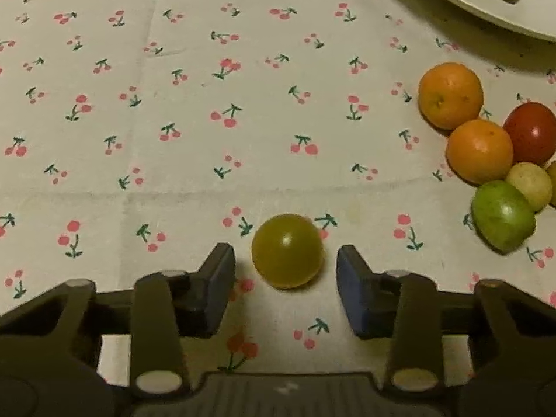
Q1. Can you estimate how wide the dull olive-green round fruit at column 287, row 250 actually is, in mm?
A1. 27 millimeters

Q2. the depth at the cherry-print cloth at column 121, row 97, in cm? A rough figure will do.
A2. 22 centimeters

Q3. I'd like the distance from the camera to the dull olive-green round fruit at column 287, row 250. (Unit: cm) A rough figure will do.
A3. 16 centimeters

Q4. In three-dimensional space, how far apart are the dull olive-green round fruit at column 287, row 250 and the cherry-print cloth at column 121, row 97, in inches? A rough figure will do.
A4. 5 inches

